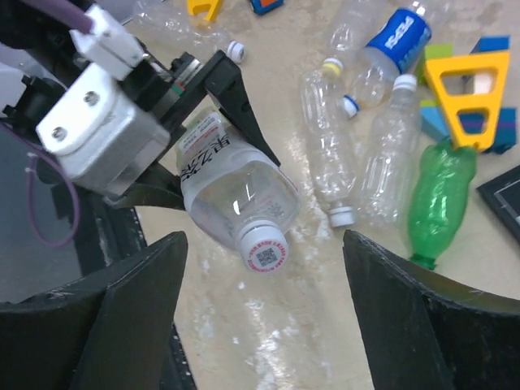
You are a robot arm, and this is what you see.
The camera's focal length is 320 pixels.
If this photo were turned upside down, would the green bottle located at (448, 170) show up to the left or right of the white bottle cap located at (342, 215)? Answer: left
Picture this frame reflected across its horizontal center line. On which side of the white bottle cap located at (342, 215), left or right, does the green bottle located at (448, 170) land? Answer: right
